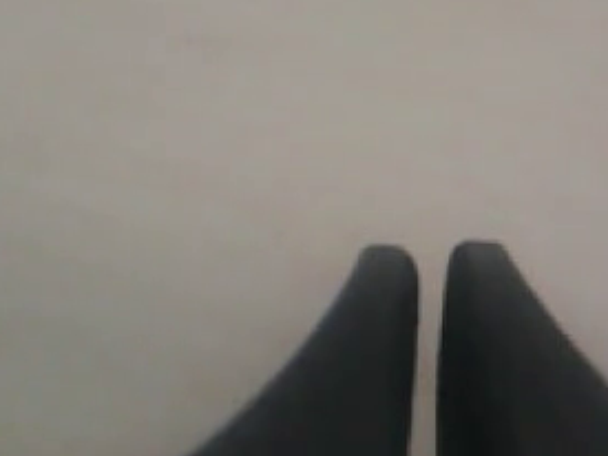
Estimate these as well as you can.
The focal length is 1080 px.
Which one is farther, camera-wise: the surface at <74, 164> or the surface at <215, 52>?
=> surface at <215, 52>
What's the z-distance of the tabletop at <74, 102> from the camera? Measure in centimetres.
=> 47.8
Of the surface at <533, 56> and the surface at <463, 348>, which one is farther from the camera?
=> surface at <533, 56>
